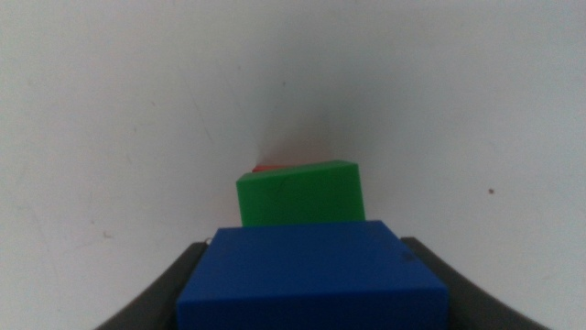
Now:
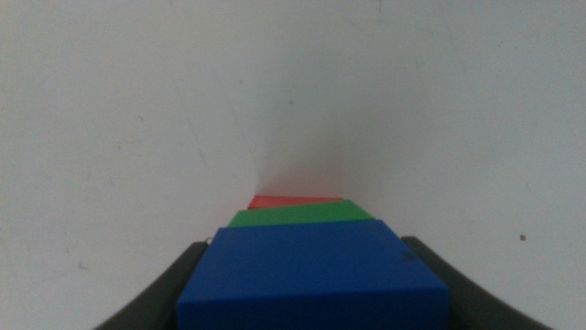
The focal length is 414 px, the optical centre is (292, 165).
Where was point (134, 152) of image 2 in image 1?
[148, 132]
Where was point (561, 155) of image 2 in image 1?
[521, 118]
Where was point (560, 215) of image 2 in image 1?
[523, 170]
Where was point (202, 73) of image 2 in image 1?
[205, 60]
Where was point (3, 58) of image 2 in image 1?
[27, 54]
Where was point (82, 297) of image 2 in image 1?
[109, 262]
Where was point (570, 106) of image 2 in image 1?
[528, 75]
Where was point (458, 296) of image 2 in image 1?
on the gripper
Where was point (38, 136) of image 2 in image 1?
[63, 121]
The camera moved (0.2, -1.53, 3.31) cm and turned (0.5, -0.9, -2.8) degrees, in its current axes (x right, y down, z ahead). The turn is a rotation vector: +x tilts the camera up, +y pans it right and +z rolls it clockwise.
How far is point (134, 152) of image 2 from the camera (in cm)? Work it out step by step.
In image 1: (148, 132)
Lens distortion: small
Without the rotation = (148, 132) rotated by (-0.5, 0.9, 2.8) degrees = (157, 129)
Shift in x = 157 − 134 = 23 px
Pixels from centre = 157 − 292 = -135 px
Depth = (focal length × move right − pixels from centre × move ahead) ÷ shift = (414 × 0.2 − (-135) × 3.31) ÷ 23 = (82.8 − (-446.85)) ÷ 23 = 529.65 ÷ 23 = 23.0 cm
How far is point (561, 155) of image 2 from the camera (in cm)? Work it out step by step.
In image 1: (521, 118)
Lens distortion: small
Without the rotation = (521, 118) rotated by (-0.5, 0.9, 2.8) degrees = (531, 133)
Shift in x = 531 − 561 = -30 px
Pixels from centre = 531 − 292 = 239 px
Depth = (focal length × move right − pixels from centre × move ahead) ÷ shift = (414 × 0.2 − 239 × 3.31) ÷ (-30) = (82.8 − 791.09) ÷ (-30) = -708.29 ÷ (-30) = 23.6 cm
